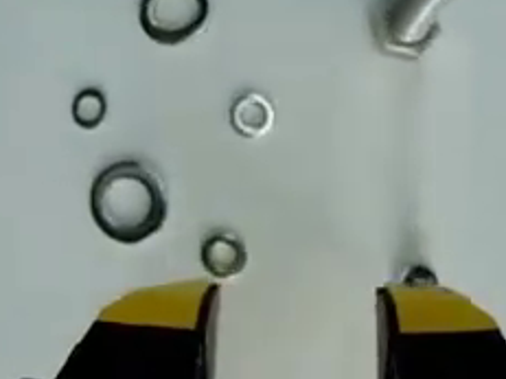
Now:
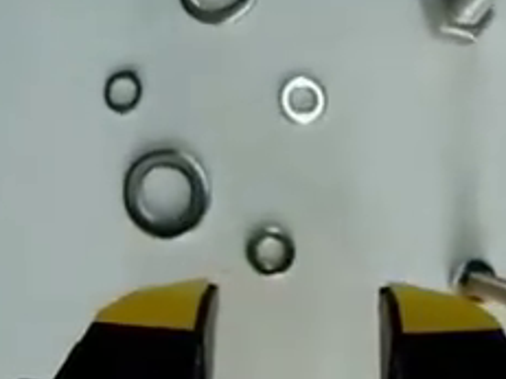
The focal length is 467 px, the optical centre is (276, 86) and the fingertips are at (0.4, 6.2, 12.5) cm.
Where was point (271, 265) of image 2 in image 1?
[222, 268]
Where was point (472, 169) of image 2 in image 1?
[414, 180]
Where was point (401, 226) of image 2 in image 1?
[348, 233]
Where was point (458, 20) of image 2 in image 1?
[402, 38]
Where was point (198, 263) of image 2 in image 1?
[158, 266]
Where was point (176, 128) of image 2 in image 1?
[137, 142]
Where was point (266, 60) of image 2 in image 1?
[220, 77]
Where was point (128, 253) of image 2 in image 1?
[95, 256]
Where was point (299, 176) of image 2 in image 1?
[250, 185]
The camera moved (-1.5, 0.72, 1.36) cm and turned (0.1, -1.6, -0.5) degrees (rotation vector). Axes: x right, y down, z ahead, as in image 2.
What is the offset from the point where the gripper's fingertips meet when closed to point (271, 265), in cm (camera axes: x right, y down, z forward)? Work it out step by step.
In image 1: (222, 268)
Lens distortion: too large to triangulate
Depth by eye ~ 16.9 cm
Right of the camera ~ -0.2 cm
Down from the camera ~ 6.8 cm
Offset = (right, down, depth) - fingertips = (-0.2, 6.8, 16.9) - (0.4, 6.2, 12.5) = (-0.6, 0.6, 4.4) cm
Between the fingers? no
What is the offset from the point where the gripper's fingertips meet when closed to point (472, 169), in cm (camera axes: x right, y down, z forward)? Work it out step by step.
In image 1: (414, 180)
Lens distortion: too large to triangulate
Depth by eye ~ 17.7 cm
Right of the camera ~ 8.0 cm
Down from the camera ~ 3.4 cm
Offset = (right, down, depth) - fingertips = (8.0, 3.4, 17.7) - (0.4, 6.2, 12.5) = (7.6, -2.8, 5.2) cm
Between the fingers? no
